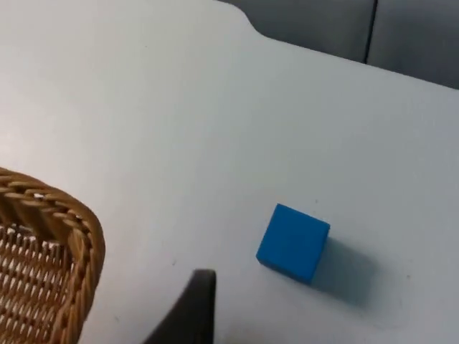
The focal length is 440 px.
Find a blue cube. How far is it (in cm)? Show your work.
Location: (292, 241)
Edges: (264, 232), (321, 255)
Size in pixels = sqrt((321 - 264)^2 + (255 - 232)^2) = 61 px
Physical size: about 4.9 cm
Distance = focal length * physical size / size in pixels = 440 * 4.9 / 61 = 35.3 cm
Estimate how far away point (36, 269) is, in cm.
35.8
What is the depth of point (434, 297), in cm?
37.6
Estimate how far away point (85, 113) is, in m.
0.493
